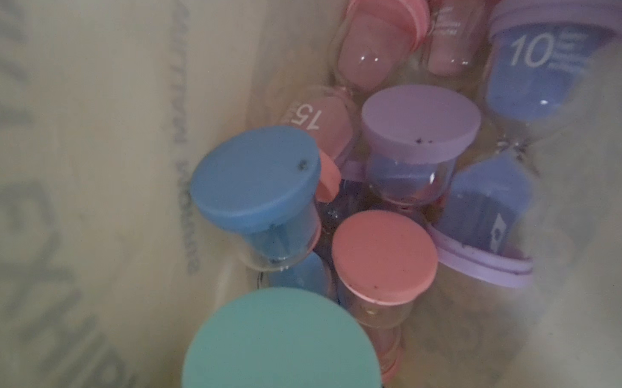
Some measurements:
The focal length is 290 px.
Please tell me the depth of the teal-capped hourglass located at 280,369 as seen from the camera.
63 mm
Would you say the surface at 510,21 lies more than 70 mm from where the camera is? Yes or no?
Yes
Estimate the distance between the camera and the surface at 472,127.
93 mm
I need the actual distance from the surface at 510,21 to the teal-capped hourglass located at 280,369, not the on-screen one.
116 mm
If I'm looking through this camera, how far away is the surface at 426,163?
98 mm
